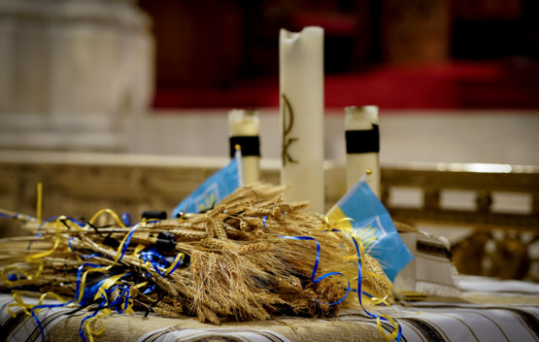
[request] Does the width of the large white candle at 302,114 exceed 0.044 m? (yes/no)
[reply] yes
